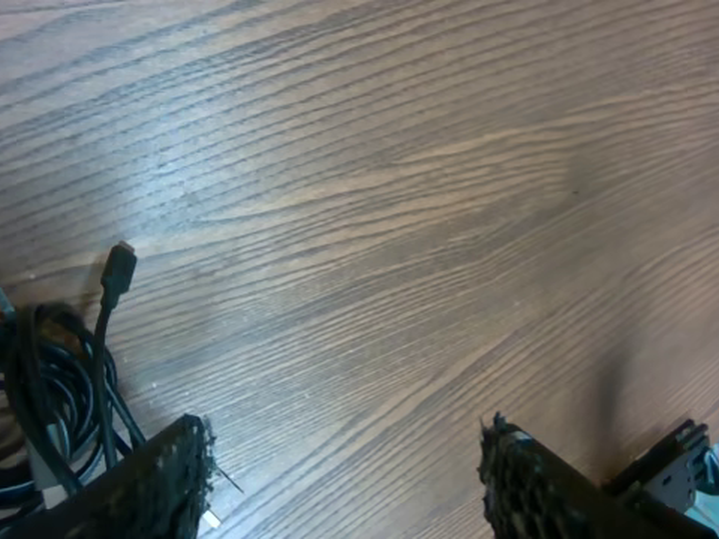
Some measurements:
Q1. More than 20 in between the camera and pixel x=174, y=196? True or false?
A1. false

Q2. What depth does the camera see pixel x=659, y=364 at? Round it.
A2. 20 in

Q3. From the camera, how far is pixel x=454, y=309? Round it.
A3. 15 in

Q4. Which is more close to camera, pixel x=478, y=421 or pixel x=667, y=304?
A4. pixel x=478, y=421

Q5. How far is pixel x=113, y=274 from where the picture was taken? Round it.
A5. 10 in

